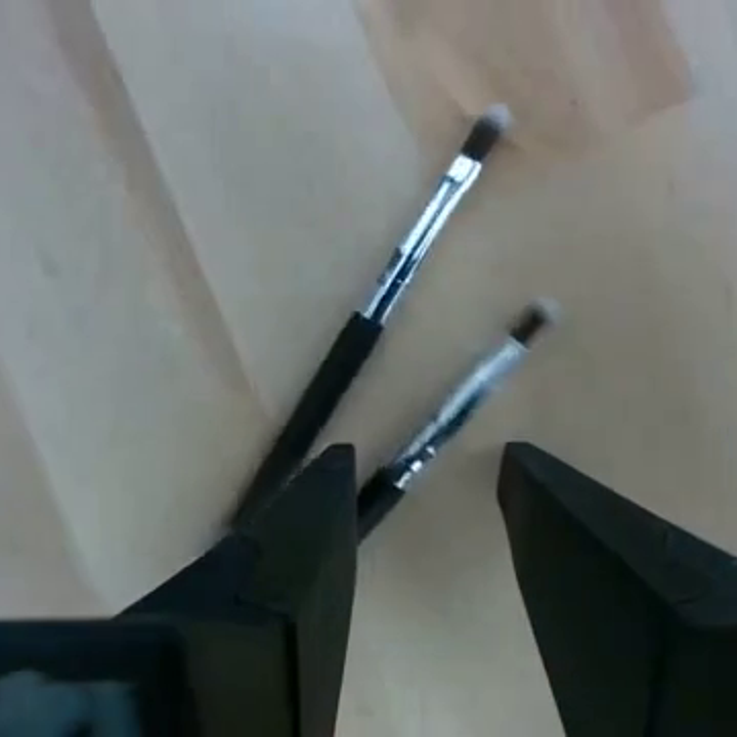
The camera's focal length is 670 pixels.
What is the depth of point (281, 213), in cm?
11.4
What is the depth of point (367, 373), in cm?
11.3
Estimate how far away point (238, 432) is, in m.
0.118
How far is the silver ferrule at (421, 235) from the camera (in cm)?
10.7
